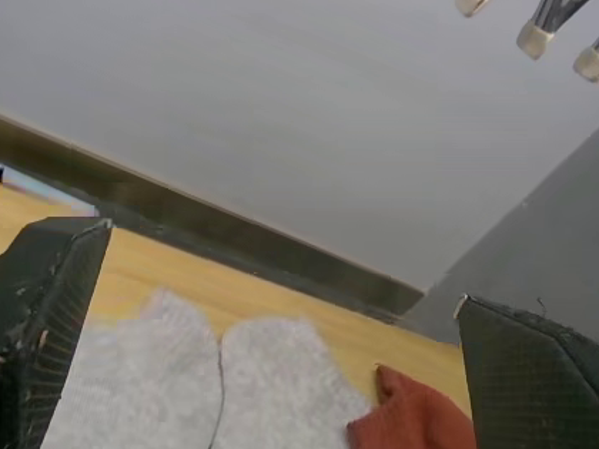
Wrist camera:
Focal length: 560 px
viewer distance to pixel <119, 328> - 26.3 centimeters
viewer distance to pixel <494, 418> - 9.0 centimeters
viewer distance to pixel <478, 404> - 9.6 centimeters
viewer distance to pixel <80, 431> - 21.9 centimeters
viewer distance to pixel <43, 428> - 7.0 centimeters
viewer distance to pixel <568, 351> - 7.9 centimeters
